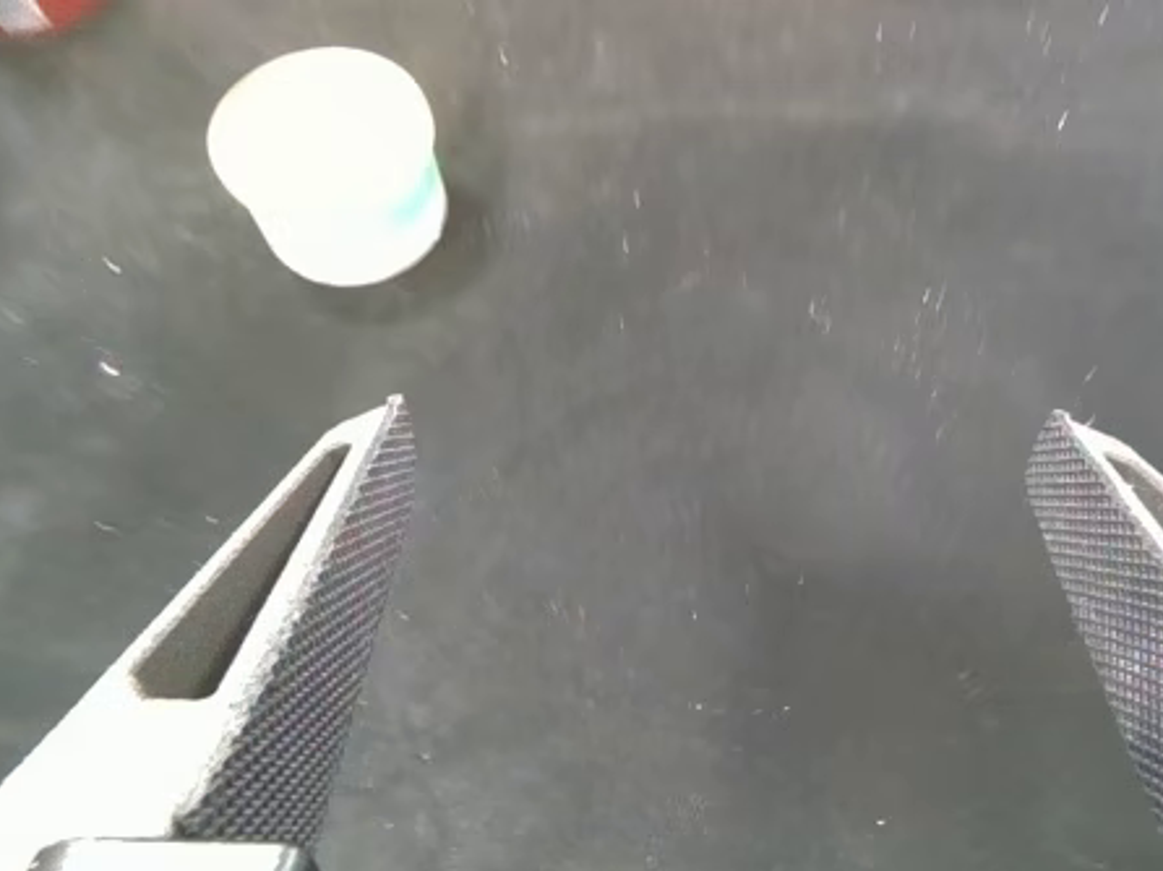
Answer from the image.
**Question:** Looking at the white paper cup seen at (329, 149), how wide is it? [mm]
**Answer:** 61 millimeters

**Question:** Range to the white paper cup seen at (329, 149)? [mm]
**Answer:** 254 millimeters

